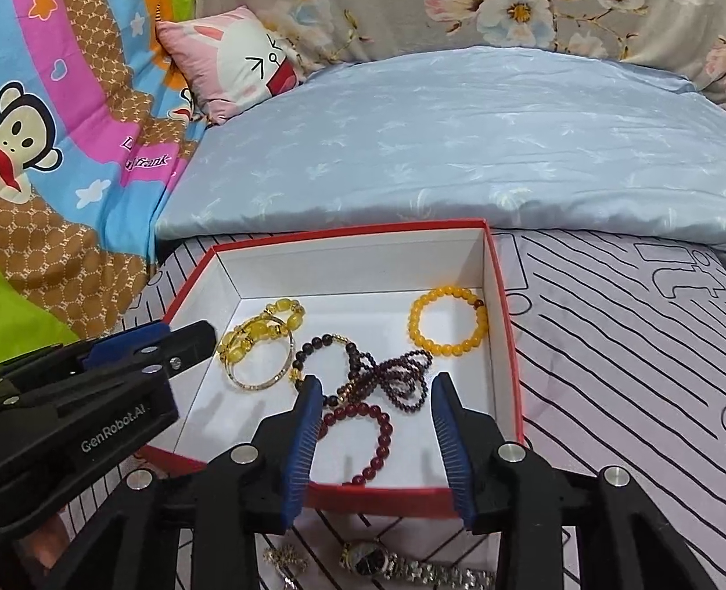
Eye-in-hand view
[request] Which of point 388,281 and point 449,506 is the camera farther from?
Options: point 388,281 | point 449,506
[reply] point 388,281
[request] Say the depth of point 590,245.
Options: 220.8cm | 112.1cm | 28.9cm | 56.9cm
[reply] 28.9cm
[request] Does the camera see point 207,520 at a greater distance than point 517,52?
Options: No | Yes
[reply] No
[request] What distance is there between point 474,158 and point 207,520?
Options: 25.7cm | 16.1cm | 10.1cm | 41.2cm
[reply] 41.2cm
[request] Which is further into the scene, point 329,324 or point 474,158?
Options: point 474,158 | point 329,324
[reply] point 474,158
